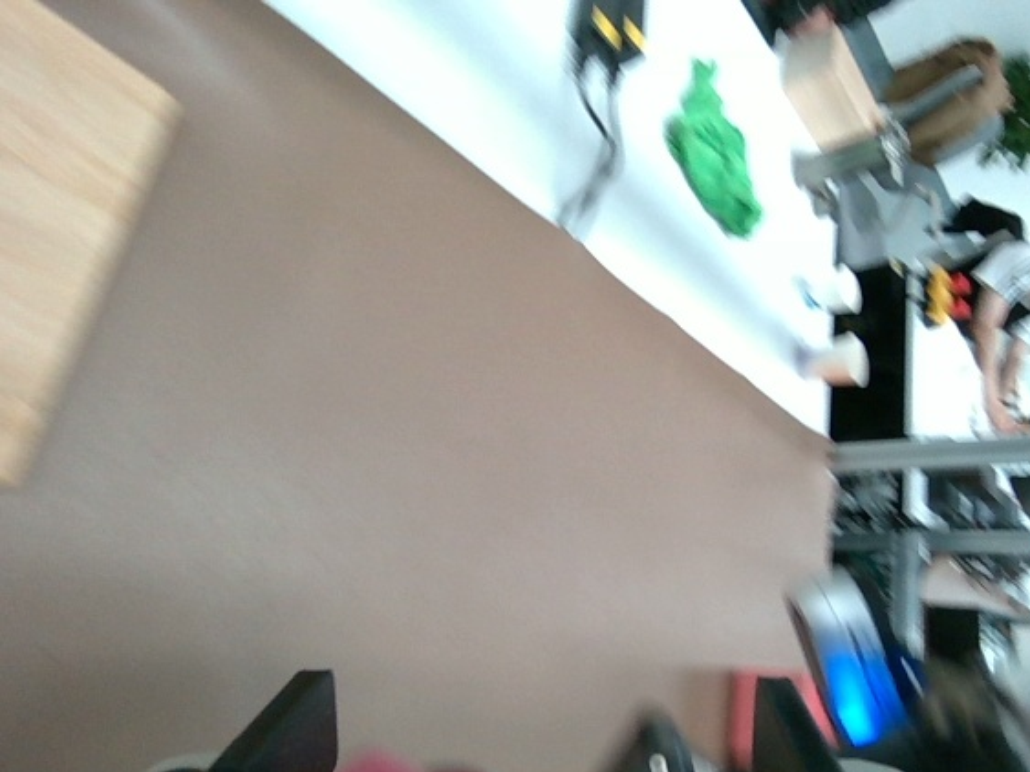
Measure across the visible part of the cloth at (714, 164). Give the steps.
True size ≈ 20.7 cm
Opposite edges: (686, 92), (743, 237)
Size in pixels = √((743 − 686)² + (237 − 92)²) = 156 px
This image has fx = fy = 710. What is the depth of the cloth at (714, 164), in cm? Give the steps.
Distance = focal length × true size ÷ size in pixels = 710 × 20.7 ÷ 156 = 94.2 cm
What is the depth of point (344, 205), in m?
0.52
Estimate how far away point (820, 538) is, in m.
1.21
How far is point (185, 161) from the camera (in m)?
0.43
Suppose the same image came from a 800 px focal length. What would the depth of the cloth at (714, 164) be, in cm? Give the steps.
Distance = focal length × true size ÷ size in pixels = 800 × 20.7 ÷ 156 = 106.2 cm
